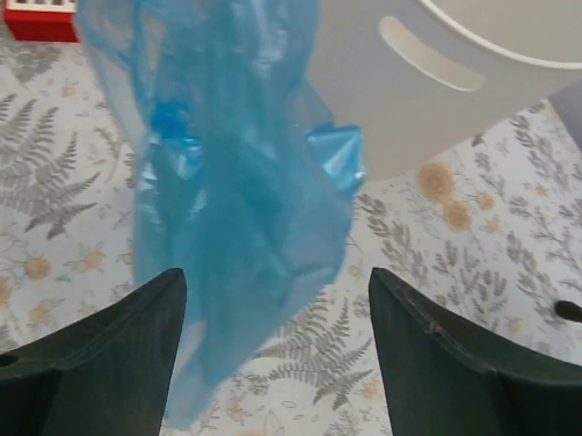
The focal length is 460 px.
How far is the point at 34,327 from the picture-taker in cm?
36.2

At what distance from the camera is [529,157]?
0.494 metres

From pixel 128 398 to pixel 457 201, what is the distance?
0.429 metres

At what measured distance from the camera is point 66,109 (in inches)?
15.86

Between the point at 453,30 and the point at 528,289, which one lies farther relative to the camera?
the point at 528,289

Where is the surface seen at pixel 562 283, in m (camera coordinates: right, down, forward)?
(0.279, 0.067, 0.470)

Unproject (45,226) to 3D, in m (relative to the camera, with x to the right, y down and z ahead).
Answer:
(-0.208, 0.007, 0.379)

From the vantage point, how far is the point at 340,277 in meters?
0.423

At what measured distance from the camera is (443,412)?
3.10 inches

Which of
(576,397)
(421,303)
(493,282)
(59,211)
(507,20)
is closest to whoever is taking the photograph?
(576,397)

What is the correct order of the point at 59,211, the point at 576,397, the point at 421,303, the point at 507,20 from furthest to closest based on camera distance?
the point at 59,211, the point at 507,20, the point at 421,303, the point at 576,397

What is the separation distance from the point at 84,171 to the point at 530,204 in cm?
44.3

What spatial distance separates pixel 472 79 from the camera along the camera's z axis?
0.767 ft

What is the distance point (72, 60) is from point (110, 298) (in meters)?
0.221

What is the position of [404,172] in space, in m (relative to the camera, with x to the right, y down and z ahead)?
(0.107, -0.043, 0.435)

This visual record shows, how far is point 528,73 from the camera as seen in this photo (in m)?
0.220

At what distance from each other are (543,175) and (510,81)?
1.015ft

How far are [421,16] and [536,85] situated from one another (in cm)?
7.3

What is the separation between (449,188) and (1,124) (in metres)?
0.423

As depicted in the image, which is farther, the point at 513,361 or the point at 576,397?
the point at 513,361

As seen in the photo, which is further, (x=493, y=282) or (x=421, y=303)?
(x=493, y=282)

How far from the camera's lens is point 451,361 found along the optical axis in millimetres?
78

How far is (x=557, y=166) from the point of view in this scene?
49.9 centimetres
